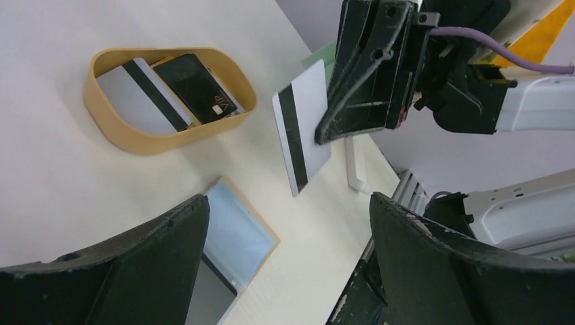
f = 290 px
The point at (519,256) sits 7.1 cm from the camera.
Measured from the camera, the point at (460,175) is 70.7 cm away.
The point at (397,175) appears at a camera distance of 75.4 cm.
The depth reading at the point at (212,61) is 38.2 cm.
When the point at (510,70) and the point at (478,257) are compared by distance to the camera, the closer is the point at (478,257).
